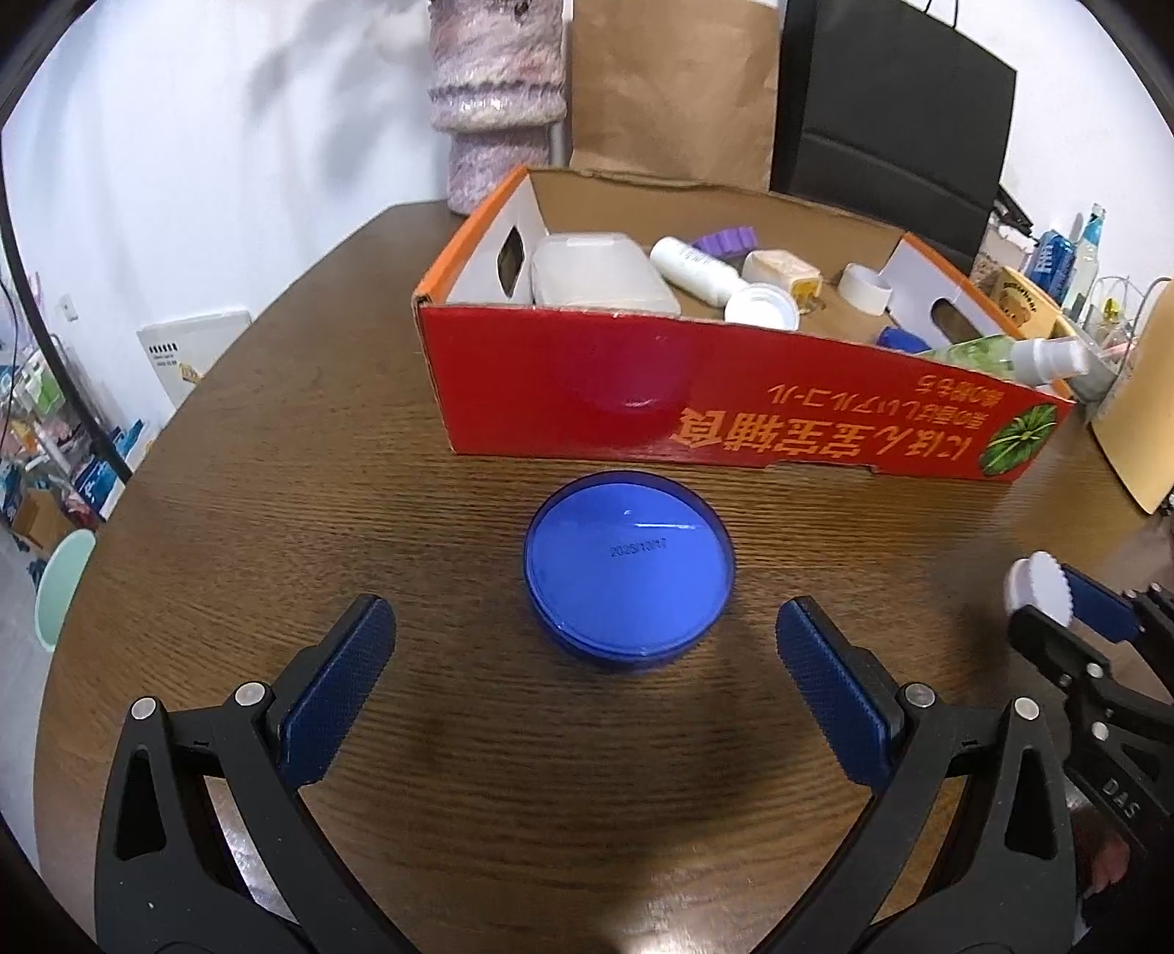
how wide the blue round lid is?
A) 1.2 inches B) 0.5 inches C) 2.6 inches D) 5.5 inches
C) 2.6 inches

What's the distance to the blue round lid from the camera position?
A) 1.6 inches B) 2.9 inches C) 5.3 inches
C) 5.3 inches

